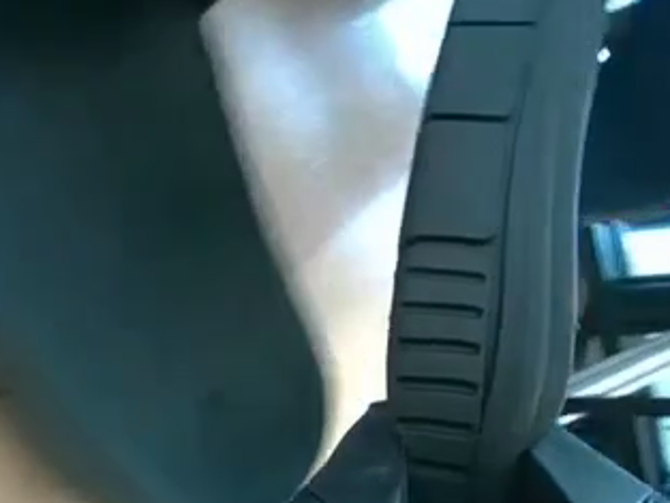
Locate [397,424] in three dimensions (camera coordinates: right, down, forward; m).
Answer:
(0.008, 0.022, 0.085)

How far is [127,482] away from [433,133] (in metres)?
0.117

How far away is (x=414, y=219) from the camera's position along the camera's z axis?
8.5cm

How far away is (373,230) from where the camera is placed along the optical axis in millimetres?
284

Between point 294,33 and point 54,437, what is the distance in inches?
6.30

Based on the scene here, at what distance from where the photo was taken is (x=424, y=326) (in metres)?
0.083

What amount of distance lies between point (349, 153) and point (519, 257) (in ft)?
0.643

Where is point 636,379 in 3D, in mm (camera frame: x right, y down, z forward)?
(208, 88, 460)

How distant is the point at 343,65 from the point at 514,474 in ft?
0.723

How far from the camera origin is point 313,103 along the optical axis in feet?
0.842

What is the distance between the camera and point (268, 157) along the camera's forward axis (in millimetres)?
232

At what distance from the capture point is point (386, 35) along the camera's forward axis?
30.5 cm

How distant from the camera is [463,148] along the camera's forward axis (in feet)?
0.279

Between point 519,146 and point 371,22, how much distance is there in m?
0.226

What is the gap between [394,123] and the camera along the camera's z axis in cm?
30.6

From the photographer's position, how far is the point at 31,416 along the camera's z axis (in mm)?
149

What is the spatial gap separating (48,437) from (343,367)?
12.4cm

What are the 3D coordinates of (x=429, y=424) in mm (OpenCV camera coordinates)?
(12, 21, 83)
